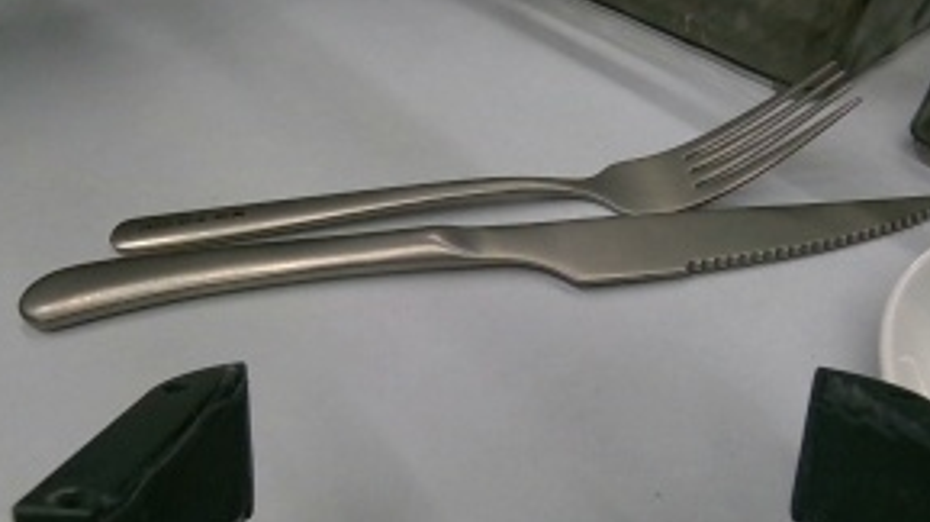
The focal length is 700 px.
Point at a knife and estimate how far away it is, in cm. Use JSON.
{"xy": [616, 249], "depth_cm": 16.6}
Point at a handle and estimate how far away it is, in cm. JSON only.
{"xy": [111, 288], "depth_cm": 17.4}
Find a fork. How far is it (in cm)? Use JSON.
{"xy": [674, 178], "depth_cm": 18.1}
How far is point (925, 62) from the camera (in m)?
0.206
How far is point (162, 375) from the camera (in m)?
0.160
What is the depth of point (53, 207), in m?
0.204
